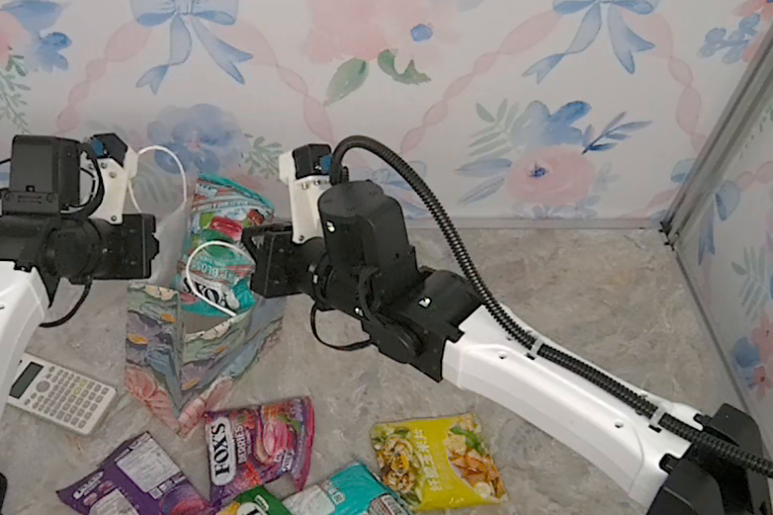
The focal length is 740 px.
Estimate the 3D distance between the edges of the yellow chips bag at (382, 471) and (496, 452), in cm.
15.1
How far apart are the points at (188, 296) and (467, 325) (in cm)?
32.2
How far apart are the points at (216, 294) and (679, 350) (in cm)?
70.7
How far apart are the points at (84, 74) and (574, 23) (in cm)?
68.2
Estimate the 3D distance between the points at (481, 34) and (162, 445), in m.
0.70
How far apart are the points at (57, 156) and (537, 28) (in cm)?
69.9
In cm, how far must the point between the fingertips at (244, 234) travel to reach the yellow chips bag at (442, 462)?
39.7
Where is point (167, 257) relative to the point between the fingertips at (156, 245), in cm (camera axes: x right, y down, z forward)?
0.7, 1.1, 3.7
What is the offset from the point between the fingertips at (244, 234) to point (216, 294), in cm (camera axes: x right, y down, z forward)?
-3.2, 6.4, 2.4
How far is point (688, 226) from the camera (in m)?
1.24
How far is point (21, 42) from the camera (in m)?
1.01
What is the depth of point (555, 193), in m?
1.23
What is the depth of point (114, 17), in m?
0.99
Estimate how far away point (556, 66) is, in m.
1.05
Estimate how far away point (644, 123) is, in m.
1.12
